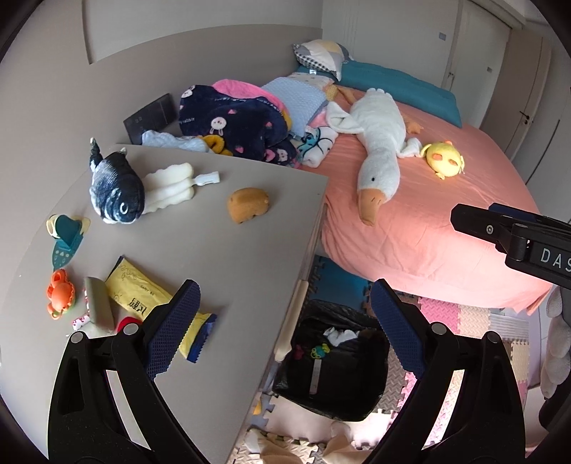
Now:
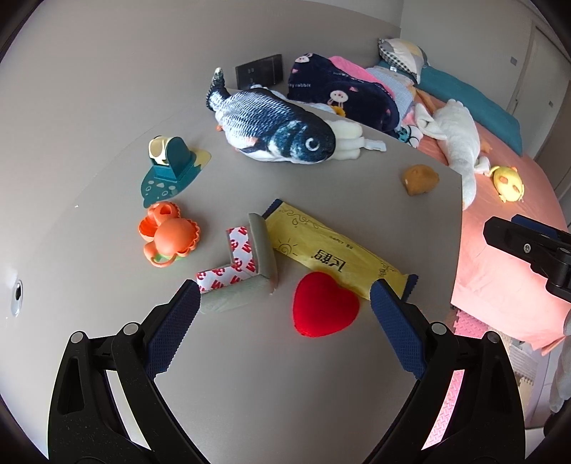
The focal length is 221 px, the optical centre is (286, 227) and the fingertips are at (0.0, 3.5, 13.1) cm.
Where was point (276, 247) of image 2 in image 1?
[112, 298]
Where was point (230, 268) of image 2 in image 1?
[86, 317]
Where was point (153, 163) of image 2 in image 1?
[54, 237]
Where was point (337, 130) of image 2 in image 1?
[165, 178]
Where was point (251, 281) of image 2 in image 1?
[87, 325]
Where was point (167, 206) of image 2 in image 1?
[58, 273]
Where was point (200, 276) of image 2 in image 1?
[73, 323]
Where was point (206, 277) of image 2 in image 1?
[76, 323]
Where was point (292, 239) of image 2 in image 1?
[120, 290]
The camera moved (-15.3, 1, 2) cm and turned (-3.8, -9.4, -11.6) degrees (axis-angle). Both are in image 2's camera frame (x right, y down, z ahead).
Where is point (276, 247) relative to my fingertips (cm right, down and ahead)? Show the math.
Same point in image 1: (112, 298)
Lens distortion: too large to triangulate
Depth ≈ 18.0 cm
Right of the camera = (x - centre x) × depth / focal length = (276 - 286) × 18.0 / 221 = -0.8 cm
Down from the camera = (y - centre y) × depth / focal length = (247 - 227) × 18.0 / 221 = 1.6 cm
Offset = (right, down, depth) - fingertips = (-0.8, 1.6, 18.0) - (0.0, 3.5, 13.1) = (-0.8, -1.9, 4.9) cm
Between the fingers? no
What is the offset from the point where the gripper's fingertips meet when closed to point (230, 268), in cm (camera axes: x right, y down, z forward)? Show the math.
Same point in image 1: (86, 317)
Lens distortion: too large to triangulate
Depth ≈ 16.0 cm
Right of the camera ≈ -4.2 cm
Down from the camera ≈ 3.1 cm
Offset = (right, down, depth) - fingertips = (-4.2, 3.1, 16.0) - (0.0, 3.5, 13.1) = (-4.2, -0.4, 2.9) cm
Between the fingers? no
